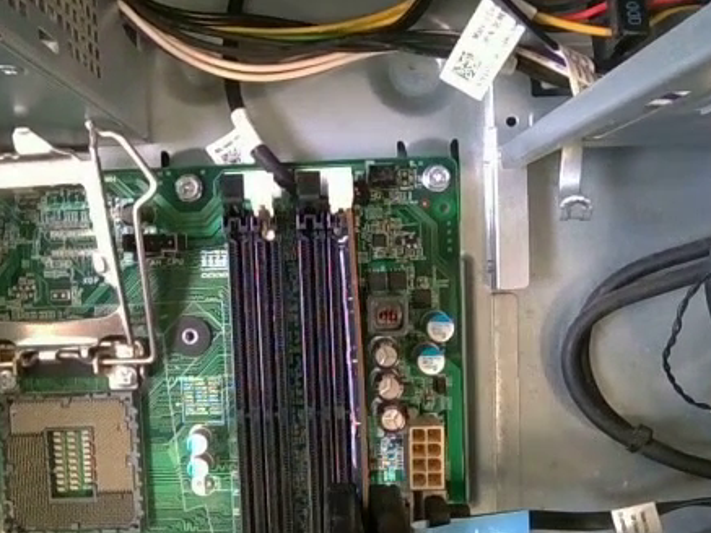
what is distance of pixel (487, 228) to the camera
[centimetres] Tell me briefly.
Along the camera's viewing axis, pixel (487, 228) is 20.0 centimetres out.

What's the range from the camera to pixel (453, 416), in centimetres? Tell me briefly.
The camera sees pixel (453, 416) at a depth of 19.2 centimetres.

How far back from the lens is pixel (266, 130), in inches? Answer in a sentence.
From the viewpoint of this photo, pixel (266, 130) is 7.8 inches away.

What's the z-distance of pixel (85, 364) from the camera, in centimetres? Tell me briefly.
The distance from the camera to pixel (85, 364) is 18.5 centimetres.

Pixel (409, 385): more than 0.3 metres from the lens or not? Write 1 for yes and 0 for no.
0

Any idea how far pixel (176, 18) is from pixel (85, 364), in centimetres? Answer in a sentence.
Taking depth into account, pixel (176, 18) and pixel (85, 364) are 10.2 centimetres apart.

